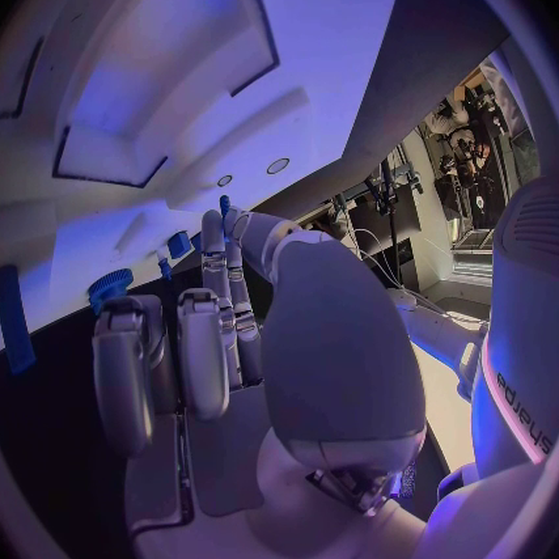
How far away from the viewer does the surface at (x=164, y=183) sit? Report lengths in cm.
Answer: 9.0 cm
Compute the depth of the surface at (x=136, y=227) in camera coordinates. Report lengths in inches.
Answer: 4.2 in
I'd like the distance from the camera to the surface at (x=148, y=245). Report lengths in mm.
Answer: 146 mm
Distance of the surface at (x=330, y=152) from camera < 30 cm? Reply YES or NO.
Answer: YES
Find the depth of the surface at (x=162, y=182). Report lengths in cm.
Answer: 8.9 cm
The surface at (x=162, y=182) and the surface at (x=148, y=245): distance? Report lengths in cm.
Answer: 8.4 cm
